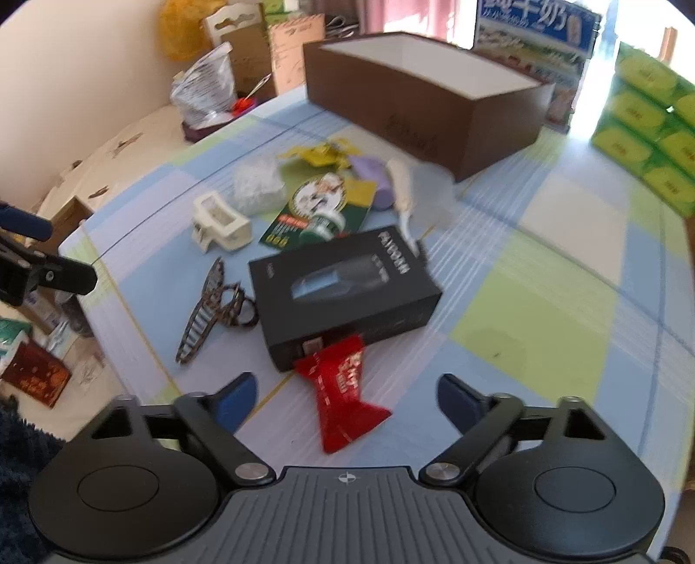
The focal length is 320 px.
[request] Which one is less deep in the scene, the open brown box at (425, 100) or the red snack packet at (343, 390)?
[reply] the red snack packet
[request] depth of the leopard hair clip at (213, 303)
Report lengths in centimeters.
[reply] 25.2 centimeters
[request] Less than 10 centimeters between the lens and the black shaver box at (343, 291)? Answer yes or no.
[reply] no
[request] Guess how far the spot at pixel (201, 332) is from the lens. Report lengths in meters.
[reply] 0.257 meters
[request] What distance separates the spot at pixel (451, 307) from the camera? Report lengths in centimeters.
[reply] 27.1 centimeters
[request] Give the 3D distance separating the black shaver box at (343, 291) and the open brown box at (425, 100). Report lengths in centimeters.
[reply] 25.8 centimeters
